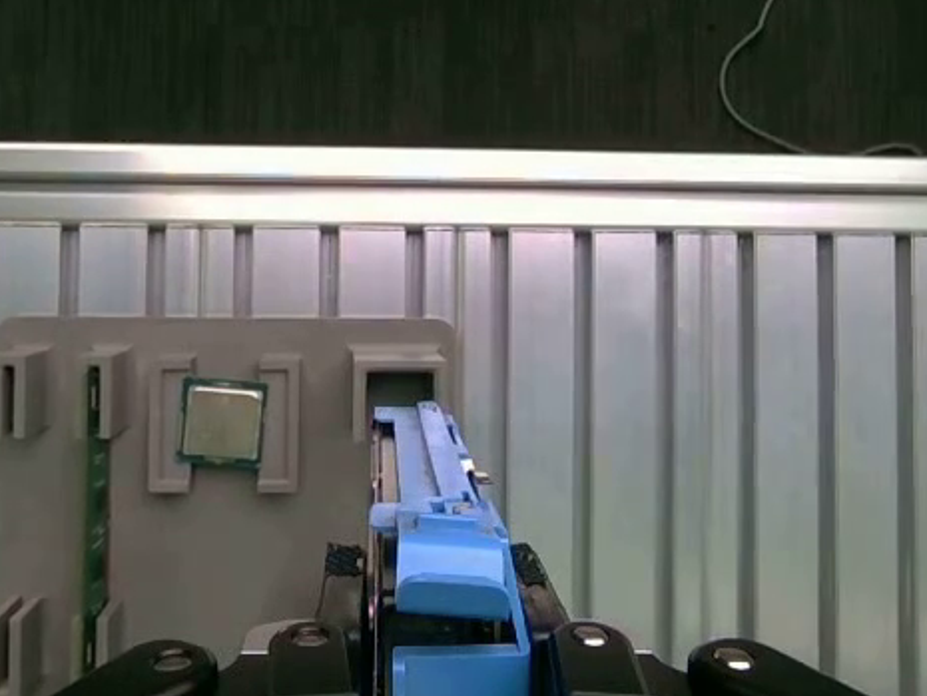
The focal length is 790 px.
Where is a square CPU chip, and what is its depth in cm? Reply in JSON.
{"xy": [222, 411], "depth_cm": 34.1}
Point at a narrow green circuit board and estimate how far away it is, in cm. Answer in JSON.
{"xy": [98, 449], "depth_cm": 33.5}
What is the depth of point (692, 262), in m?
0.375
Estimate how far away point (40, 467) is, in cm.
34.8
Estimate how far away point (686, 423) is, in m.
0.372
